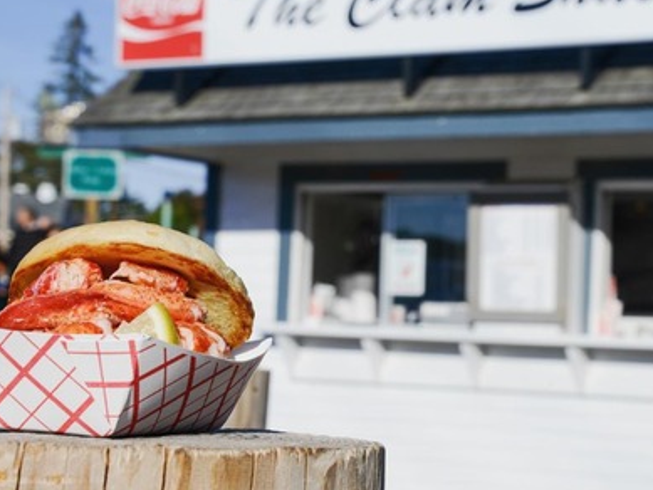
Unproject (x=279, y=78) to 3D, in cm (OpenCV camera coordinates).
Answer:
(-26, -92, 862)

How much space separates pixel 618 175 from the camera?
8.01 metres

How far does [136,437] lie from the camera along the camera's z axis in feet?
5.15

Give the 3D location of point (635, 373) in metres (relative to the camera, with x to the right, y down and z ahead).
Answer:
(1.53, 0.64, 7.79)

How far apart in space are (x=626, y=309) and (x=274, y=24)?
94.2 inches

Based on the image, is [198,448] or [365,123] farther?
[365,123]

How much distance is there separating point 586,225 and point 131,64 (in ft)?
8.82

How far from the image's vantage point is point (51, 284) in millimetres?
1604

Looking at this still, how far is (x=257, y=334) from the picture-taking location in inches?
337

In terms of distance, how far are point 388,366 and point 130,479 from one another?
6.90 meters

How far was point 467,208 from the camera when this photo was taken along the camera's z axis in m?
8.40

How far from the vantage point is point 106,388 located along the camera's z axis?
149cm

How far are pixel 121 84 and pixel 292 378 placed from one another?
2.05m

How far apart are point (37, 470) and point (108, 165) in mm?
10191

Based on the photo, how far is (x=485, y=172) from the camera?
27.3ft

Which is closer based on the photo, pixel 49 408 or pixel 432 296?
pixel 49 408

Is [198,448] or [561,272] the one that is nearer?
[198,448]

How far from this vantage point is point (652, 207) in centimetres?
799

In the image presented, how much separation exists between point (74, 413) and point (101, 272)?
152 mm

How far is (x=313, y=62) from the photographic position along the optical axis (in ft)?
28.6

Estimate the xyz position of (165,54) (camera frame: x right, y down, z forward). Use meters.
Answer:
(-0.89, -1.05, 8.61)
